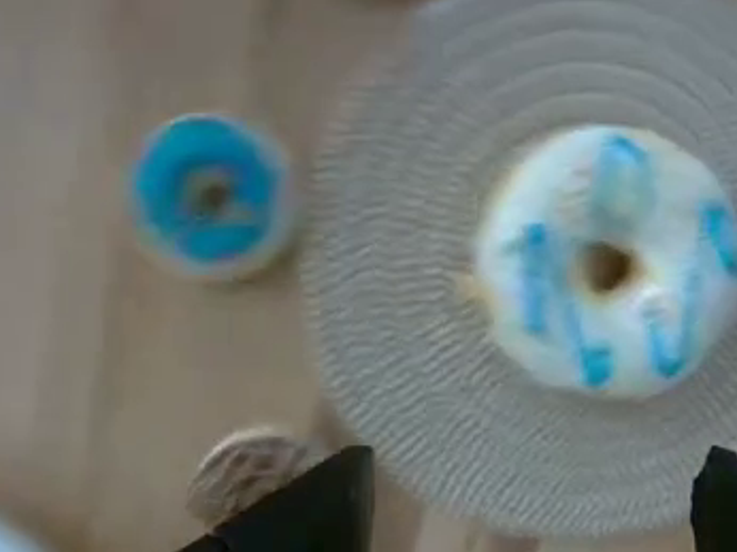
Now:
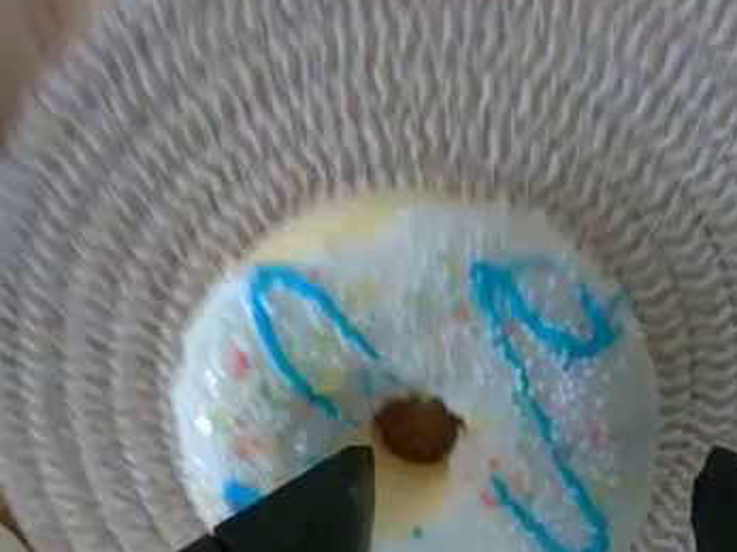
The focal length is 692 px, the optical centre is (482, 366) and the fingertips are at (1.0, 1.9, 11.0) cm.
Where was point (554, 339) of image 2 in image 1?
[721, 255]
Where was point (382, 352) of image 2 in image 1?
[651, 209]
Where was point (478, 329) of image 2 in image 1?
[694, 228]
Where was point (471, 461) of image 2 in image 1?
[647, 289]
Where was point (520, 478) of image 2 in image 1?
[663, 311]
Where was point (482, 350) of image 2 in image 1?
[689, 239]
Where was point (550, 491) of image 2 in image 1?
[673, 326]
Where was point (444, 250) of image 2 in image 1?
[699, 184]
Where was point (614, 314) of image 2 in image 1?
out of view
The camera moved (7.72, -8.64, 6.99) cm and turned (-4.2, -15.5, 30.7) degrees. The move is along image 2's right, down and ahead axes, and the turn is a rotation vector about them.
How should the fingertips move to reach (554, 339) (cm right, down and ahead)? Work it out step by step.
Same point in image 1: (721, 255)
Lens distortion: small
Without the rotation = (721, 255) rotated by (4.2, 15.5, -30.7) degrees = (831, 9)
Parallax in y = 9 - 339 = -330 px
Pixels from centre = 9 - 366 = -357 px
Depth = (focal length * move down - pixels from centre * move ahead) / parallax = (692 * (-8.64) - (-357) * 6.99) / (-330) = (-5978.88 - (-2495.43)) / (-330) = -3483.45 / (-330) = 10.6 cm
Right of the camera = (x - centre x) * depth / focal length = (554 - 482) * 10.6 / 692 = 1.1 cm
Down from the camera = (y - centre y) * depth / focal length = (339 - 366) * 10.6 / 692 = -0.4 cm
Offset = (right, down, depth) - fingertips = (1.1, -0.4, 10.6) - (1.0, 1.9, 11.0) = (0.1, -2.3, -0.4) cm
Would the fingertips close on that exact spot? no
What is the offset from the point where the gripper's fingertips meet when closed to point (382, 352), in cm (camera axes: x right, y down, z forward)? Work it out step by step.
Same point in image 1: (651, 209)
Lens distortion: small
Without the rotation = (651, 209) rotated by (4.2, 15.5, -30.7) degrees = (730, 15)
Parallax in x = 730 - 382 = 348 px
Pixels from centre = 730 - 482 = 248 px
Depth = (focal length * move right - pixels from centre * move ahead) / parallax = (692 * 7.72 - 248 * 6.99) / 348 = (5342.24 - 1733.52) / 348 = 3608.72 / 348 = 10.4 cm
Right of the camera = (x - centre x) * depth / focal length = (382 - 482) * 10.4 / 692 = -1.5 cm
Down from the camera = (y - centre y) * depth / focal length = (352 - 366) * 10.4 / 692 = -0.2 cm
Offset = (right, down, depth) - fingertips = (-1.5, -0.2, 10.4) - (1.0, 1.9, 11.0) = (-2.5, -2.1, -0.6) cm
Would the fingertips close on that exact spot? no
